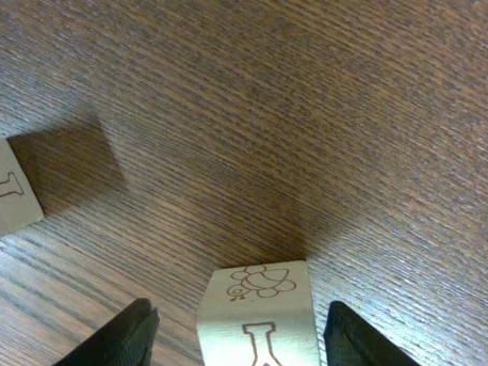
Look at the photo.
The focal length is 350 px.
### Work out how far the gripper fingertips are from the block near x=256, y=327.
1 centimeter.

